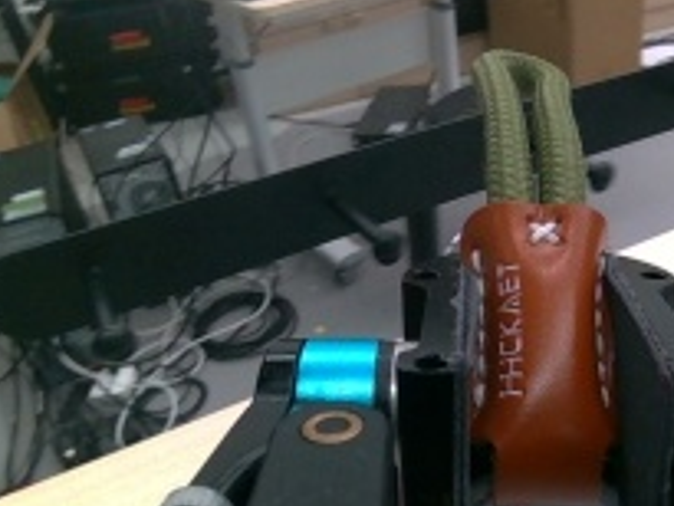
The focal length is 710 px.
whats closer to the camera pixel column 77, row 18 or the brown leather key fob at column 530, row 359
brown leather key fob at column 530, row 359
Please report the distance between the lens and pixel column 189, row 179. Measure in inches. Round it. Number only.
90
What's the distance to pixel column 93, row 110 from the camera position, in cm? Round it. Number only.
268
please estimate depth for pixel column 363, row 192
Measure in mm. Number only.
211
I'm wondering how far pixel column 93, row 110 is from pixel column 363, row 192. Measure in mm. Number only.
2647
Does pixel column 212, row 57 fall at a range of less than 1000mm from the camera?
No.
